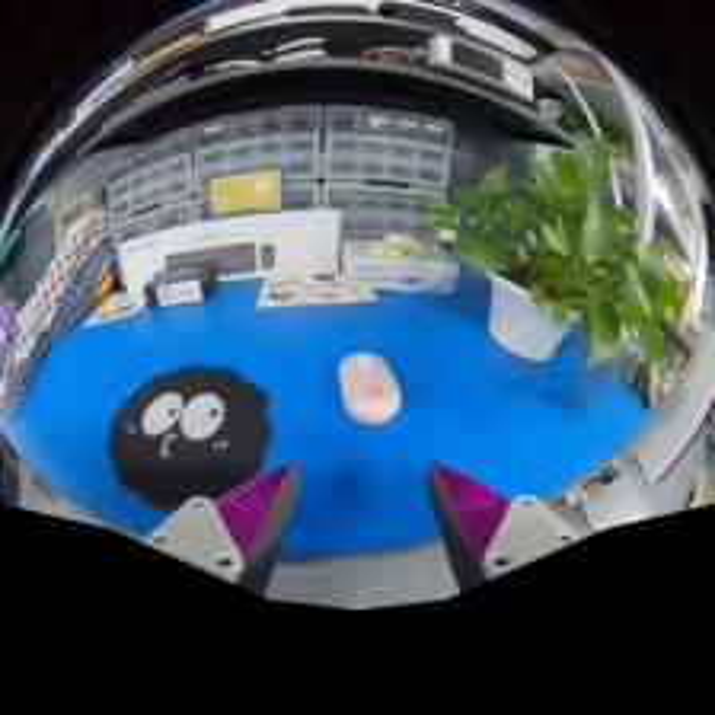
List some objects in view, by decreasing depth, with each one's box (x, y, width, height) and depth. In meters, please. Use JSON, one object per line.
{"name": "sticker sheet", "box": [259, 275, 118, 31], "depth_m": 0.516}
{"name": "white and blue box", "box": [342, 239, 118, 55], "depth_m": 0.511}
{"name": "small black box", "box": [144, 262, 73, 48], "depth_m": 0.438}
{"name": "yellow card", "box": [211, 169, 73, 48], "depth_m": 0.438}
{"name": "pink computer mouse", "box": [338, 354, 64, 71], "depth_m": 0.265}
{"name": "black mouse pad", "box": [109, 367, 162, 144], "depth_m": 0.241}

